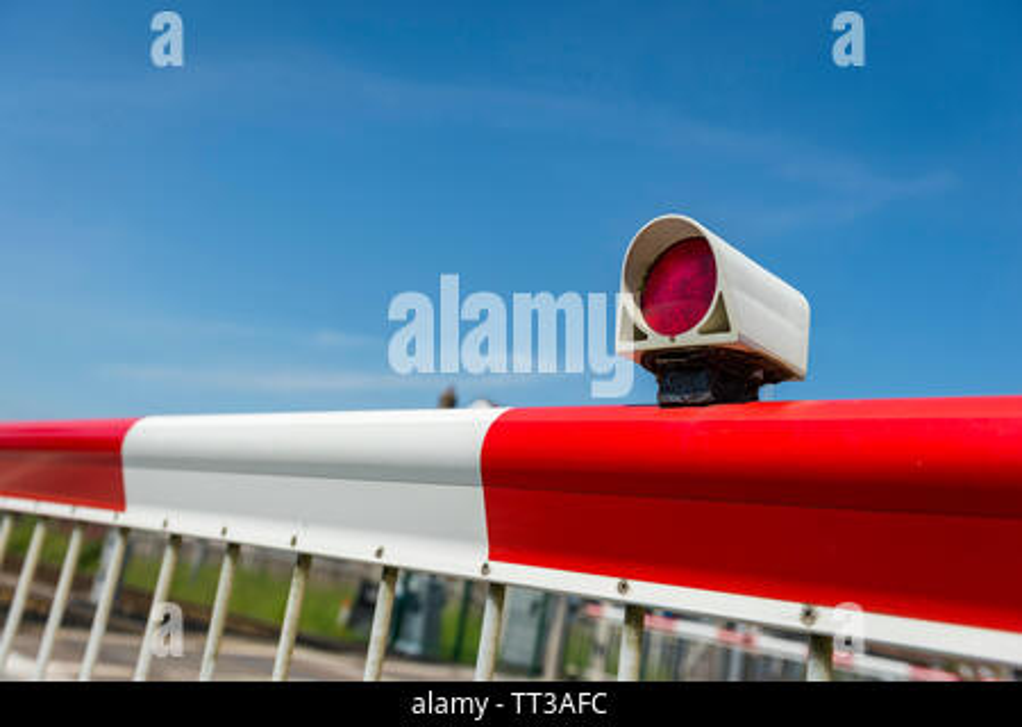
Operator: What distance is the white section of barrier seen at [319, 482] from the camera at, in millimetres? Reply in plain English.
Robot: Seen from the camera, the white section of barrier seen at [319, 482] lies at a depth of 1442 millimetres.
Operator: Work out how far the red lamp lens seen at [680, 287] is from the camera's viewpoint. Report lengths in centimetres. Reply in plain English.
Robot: From the viewpoint of this photo, the red lamp lens seen at [680, 287] is 121.2 centimetres away.
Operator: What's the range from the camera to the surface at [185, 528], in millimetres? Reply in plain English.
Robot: The distance from the camera to the surface at [185, 528] is 1589 millimetres.
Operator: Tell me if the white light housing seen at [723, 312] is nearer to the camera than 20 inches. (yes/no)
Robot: No
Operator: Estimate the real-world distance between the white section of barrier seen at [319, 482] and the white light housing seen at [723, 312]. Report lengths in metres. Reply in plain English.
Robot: The vector from the white section of barrier seen at [319, 482] to the white light housing seen at [723, 312] has a length of 0.547 metres.
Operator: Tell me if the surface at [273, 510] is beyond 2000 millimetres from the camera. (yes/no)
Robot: No
